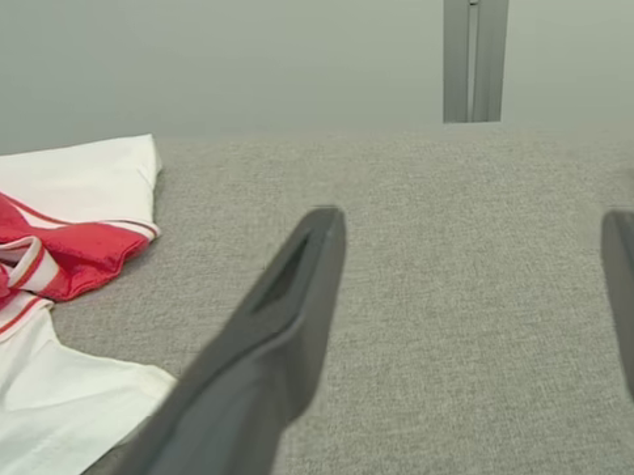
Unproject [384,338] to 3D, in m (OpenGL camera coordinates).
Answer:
(0.031, -0.046, -0.294)

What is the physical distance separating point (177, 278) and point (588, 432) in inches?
8.40

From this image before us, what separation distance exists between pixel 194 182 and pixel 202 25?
0.40 metres

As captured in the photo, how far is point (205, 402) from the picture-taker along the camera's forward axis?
74mm

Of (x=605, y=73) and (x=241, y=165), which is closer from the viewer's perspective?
(x=241, y=165)

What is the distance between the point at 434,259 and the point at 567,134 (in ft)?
0.67

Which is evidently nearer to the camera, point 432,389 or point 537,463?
point 537,463

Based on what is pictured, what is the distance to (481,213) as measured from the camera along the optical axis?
0.37 meters

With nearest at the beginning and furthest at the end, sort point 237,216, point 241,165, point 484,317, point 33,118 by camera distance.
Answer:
point 484,317
point 237,216
point 241,165
point 33,118

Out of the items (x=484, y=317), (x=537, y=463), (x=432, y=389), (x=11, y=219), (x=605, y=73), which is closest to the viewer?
(x=537, y=463)

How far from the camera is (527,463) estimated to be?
9.17 inches

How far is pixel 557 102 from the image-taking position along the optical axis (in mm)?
802

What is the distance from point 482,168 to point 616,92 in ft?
1.61

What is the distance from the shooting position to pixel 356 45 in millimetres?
785

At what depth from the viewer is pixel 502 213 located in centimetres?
36.6

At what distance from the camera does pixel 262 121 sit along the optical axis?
2.746 feet

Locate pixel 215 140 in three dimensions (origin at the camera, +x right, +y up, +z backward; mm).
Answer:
(-74, 74, -507)

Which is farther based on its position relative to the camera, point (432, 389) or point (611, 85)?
point (611, 85)

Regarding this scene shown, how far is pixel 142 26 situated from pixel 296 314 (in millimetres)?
773

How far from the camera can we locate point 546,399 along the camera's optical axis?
0.831 feet

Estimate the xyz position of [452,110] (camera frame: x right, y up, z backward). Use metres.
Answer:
(0.179, 0.168, -0.826)

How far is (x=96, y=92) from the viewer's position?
0.83 metres

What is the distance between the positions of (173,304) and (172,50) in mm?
543
